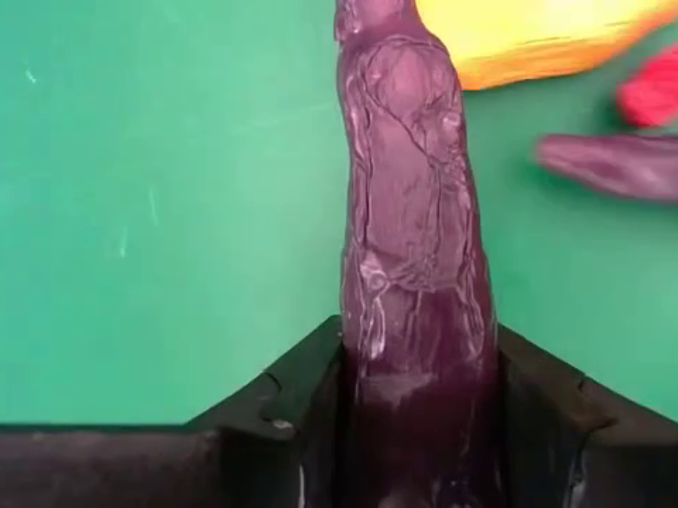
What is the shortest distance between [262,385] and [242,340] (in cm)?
13.0

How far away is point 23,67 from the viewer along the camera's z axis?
205mm

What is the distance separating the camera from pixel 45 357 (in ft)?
0.684

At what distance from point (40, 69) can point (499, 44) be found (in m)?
0.189

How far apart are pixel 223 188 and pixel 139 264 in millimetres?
50

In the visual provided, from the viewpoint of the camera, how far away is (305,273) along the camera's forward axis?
19.3cm

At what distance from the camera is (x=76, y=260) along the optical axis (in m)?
0.205

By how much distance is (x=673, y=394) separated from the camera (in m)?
0.176

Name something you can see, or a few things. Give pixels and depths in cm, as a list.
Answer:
- green mat (127, 184): 20.1 cm
- purple eggplant (413, 212): 8.2 cm

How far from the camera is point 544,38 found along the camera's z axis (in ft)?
0.486

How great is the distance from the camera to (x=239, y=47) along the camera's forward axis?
19.3 cm

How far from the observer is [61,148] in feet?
0.669

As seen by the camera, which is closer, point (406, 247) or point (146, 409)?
point (406, 247)

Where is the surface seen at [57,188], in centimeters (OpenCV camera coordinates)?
(-12.1, -2.8, 20.5)

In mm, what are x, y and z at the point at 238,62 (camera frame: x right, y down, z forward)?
(-41, -79, 193)

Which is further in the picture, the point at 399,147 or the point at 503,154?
the point at 503,154

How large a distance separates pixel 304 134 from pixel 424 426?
0.464ft
